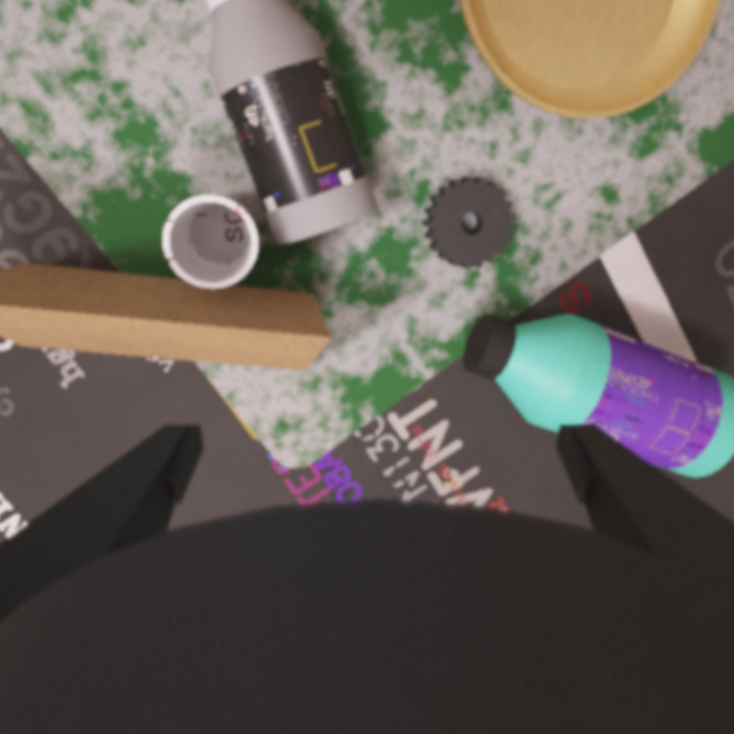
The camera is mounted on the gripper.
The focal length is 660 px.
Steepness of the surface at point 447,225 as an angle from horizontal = 0 degrees
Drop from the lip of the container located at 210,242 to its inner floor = 5.4 cm
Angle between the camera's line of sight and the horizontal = 73 degrees
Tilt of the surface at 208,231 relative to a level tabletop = 0 degrees
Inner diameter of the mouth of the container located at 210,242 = 3.2 cm
